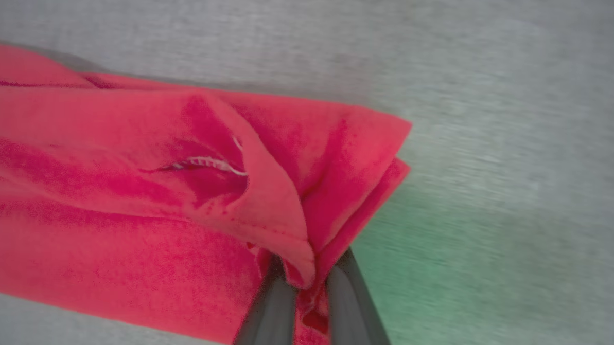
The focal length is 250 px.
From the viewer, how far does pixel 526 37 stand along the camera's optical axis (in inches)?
3.76

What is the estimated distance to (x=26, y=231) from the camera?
0.113 m

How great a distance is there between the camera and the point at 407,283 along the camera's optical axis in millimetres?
102

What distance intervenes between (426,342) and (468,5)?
137 millimetres

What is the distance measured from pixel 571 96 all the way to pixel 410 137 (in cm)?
6.5

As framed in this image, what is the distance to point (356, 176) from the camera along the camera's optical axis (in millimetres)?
90

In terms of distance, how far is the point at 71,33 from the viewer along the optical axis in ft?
0.366

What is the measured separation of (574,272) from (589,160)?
4.5 centimetres

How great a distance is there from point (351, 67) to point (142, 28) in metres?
0.093

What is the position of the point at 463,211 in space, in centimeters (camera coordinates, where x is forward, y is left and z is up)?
(9.8, -6.1, -1.5)

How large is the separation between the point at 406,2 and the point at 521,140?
0.070 metres

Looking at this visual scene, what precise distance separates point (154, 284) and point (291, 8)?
0.132 metres

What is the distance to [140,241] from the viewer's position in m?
0.108

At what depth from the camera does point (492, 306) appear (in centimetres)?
9.9

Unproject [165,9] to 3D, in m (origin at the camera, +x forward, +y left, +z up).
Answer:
(0.107, 0.062, 0.071)

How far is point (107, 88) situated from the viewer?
0.354 ft

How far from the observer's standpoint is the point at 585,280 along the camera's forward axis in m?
0.095

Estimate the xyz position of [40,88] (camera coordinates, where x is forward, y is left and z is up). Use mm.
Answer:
(98, 109, 34)
